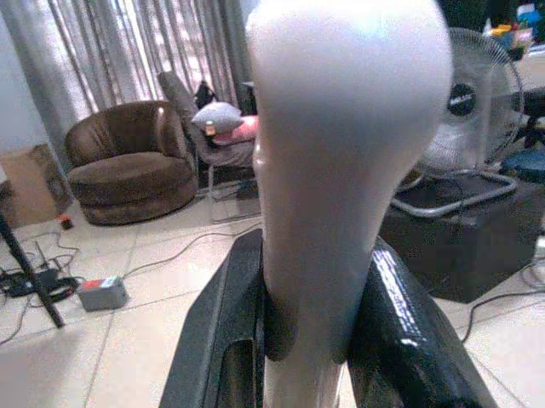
(1) Guess how far the fan at pixel (461, 99) is from the lens. In centimeters, please. No need to be exact. Use a full sentence.
Solution: In this image, the depth of the fan at pixel (461, 99) is roughly 97 centimeters.
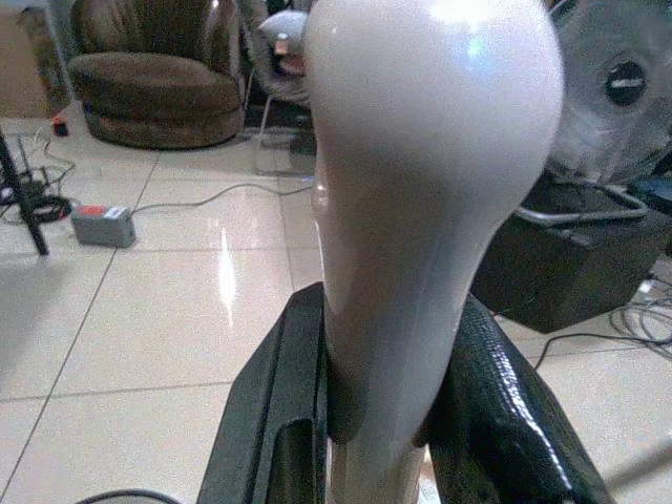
(2) Guess how far pixel (638, 317) is from the lens. In centimeters, please. No need to be exact. Use a full sentence.
Solution: In this image, the depth of pixel (638, 317) is roughly 120 centimeters.
